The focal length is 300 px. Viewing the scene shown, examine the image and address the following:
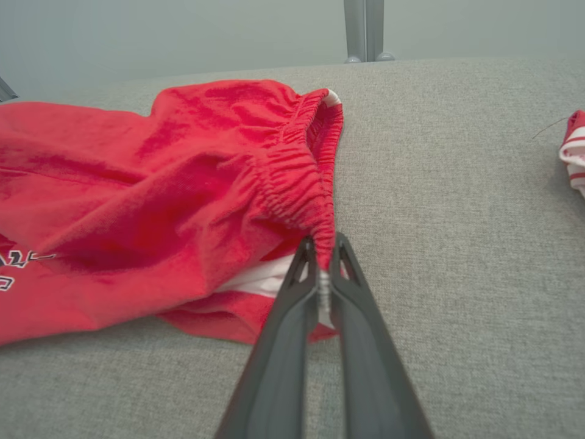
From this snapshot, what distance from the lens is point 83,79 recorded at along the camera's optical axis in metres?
0.797

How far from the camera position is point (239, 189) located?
133 millimetres

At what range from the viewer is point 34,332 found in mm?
159

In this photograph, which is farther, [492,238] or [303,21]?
[303,21]

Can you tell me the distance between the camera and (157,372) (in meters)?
0.151

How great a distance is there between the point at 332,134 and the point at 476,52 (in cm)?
53.8

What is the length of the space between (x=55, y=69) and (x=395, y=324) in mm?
1028

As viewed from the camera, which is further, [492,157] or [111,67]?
[111,67]

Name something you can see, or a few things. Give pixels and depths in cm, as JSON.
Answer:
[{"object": "red waistband", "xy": [304, 183], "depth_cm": 12.2}]

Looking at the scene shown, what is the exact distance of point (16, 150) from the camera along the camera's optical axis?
0.170m

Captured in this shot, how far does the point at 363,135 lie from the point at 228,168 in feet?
0.405

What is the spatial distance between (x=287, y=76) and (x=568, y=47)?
1.853ft

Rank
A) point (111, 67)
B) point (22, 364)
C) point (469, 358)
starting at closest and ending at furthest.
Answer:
point (469, 358), point (22, 364), point (111, 67)

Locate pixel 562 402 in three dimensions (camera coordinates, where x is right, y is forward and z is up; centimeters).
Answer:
(10.9, 10.9, -7.4)

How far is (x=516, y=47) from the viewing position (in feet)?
1.720

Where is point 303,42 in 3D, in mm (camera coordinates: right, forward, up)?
(22, 609, 363)

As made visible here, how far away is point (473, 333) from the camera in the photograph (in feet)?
0.429

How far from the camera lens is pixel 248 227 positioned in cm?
13.0
